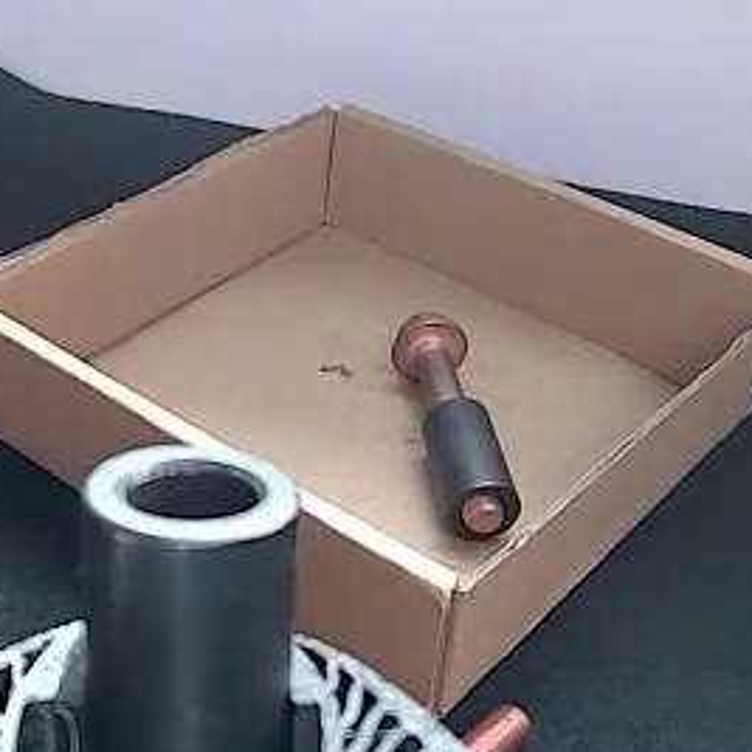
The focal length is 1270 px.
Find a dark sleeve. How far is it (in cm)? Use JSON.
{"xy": [187, 561], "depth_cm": 11.1}
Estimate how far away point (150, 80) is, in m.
0.510
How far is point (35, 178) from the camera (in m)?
0.458
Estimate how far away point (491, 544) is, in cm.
31.1
